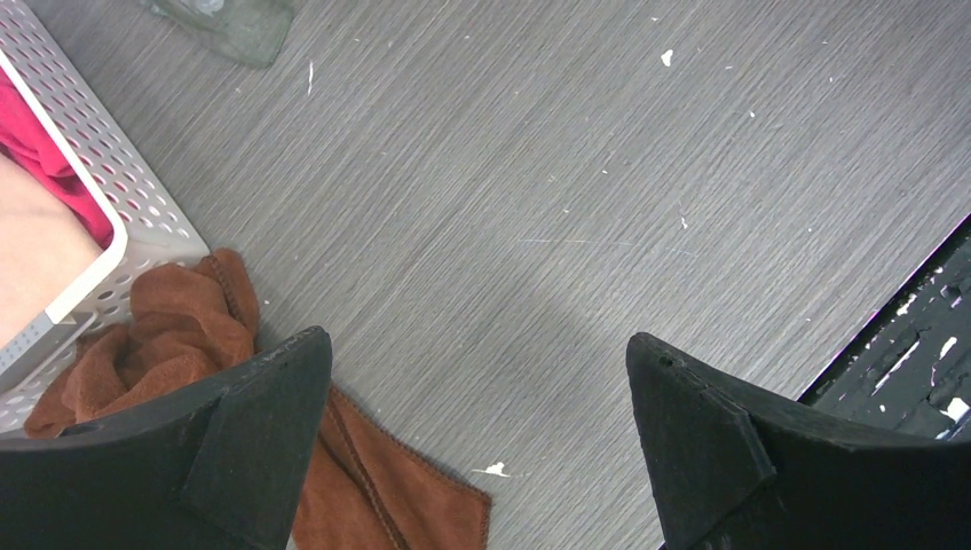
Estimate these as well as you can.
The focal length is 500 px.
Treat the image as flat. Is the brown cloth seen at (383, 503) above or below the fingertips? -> below
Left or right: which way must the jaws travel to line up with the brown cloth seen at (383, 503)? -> left
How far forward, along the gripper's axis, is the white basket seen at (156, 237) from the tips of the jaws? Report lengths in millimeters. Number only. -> 124
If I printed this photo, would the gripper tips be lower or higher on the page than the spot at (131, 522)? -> higher
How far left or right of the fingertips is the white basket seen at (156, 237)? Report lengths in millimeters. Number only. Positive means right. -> -194
